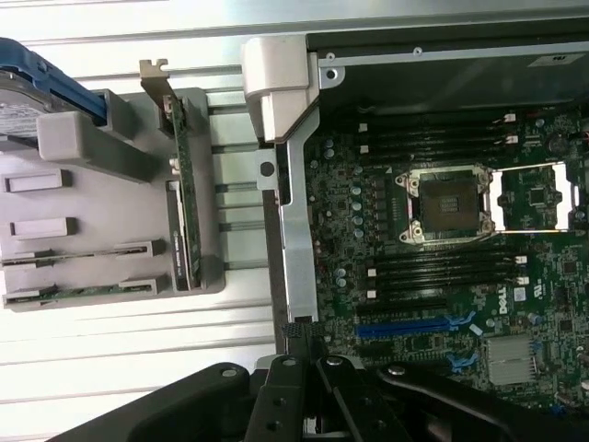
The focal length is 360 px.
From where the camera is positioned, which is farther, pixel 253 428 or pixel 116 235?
pixel 116 235

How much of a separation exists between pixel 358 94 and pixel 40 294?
339 millimetres

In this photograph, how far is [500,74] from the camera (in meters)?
0.266

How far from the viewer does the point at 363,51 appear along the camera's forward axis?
0.668 ft

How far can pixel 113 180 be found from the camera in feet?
1.175

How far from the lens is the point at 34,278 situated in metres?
0.358

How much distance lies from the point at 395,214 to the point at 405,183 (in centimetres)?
3.1

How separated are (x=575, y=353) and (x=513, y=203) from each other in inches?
6.53

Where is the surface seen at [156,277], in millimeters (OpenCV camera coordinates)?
(-132, 50, 349)

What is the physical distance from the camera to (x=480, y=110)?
35.1 centimetres

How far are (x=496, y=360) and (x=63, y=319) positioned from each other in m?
0.439

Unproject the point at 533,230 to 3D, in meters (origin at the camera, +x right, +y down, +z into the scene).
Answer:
(0.240, 0.005, 0.359)

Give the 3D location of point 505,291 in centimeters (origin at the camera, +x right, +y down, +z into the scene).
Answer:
(21.3, 6.6, 36.0)

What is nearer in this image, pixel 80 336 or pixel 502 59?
pixel 502 59

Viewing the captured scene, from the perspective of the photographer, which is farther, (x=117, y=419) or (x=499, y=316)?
(x=499, y=316)

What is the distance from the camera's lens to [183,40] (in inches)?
14.50

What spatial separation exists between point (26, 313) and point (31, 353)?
0.041 m

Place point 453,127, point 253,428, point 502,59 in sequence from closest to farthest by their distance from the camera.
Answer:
point 253,428, point 502,59, point 453,127

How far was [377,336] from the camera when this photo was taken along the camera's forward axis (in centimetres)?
35.7

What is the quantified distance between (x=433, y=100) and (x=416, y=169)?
0.065 meters

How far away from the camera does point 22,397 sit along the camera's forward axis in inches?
14.53

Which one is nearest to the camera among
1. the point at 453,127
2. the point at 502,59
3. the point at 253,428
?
the point at 253,428

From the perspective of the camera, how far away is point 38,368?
0.369 metres
